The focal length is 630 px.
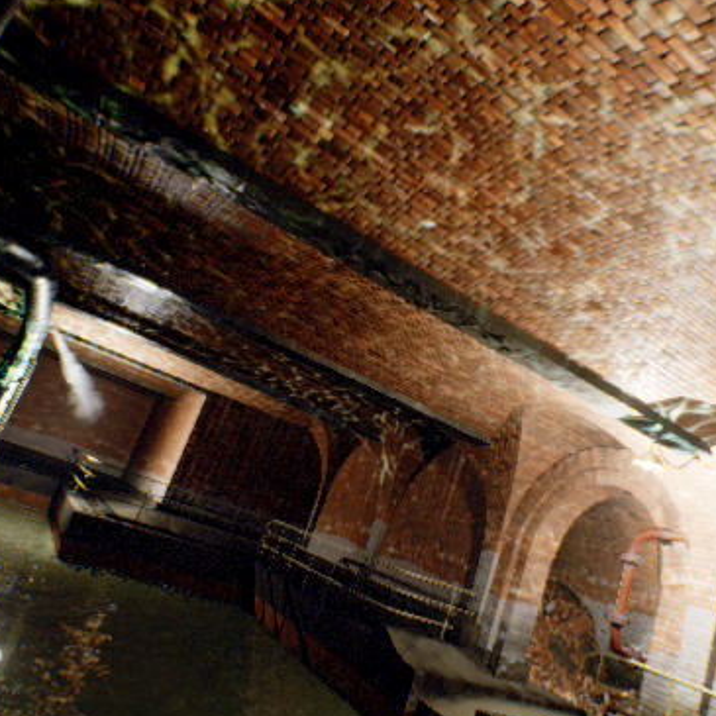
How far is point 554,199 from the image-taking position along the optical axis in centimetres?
520

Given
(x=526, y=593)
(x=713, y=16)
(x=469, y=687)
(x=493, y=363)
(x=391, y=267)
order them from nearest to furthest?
(x=713, y=16)
(x=391, y=267)
(x=493, y=363)
(x=469, y=687)
(x=526, y=593)

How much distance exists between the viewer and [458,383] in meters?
11.1

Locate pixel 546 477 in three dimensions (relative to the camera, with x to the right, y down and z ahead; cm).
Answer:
(395, 249, 1261)

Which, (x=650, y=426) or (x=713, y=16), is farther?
(x=650, y=426)

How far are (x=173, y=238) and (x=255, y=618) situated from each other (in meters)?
11.3

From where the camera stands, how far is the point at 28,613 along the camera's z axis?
53.7 feet

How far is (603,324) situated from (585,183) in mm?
2256

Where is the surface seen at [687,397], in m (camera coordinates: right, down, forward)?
(4.20, 0.50, 7.59)

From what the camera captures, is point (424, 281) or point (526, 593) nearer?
point (424, 281)

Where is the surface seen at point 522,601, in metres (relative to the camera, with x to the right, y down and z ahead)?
(3.37, 4.92, 12.23)

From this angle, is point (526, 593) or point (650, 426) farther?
point (526, 593)

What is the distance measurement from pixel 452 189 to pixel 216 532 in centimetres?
1671

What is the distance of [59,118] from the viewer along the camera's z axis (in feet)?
23.2

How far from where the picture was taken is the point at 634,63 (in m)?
3.63

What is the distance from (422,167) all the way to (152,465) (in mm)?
20486

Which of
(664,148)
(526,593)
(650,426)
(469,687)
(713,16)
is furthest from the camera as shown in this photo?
(526,593)

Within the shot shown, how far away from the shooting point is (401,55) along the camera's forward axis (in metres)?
4.39

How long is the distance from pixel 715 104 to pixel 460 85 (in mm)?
1671

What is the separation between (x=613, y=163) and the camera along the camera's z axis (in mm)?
4558

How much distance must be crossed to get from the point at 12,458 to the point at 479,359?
75.3 ft

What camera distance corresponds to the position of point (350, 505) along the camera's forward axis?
19.9 metres

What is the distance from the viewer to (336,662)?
494 inches
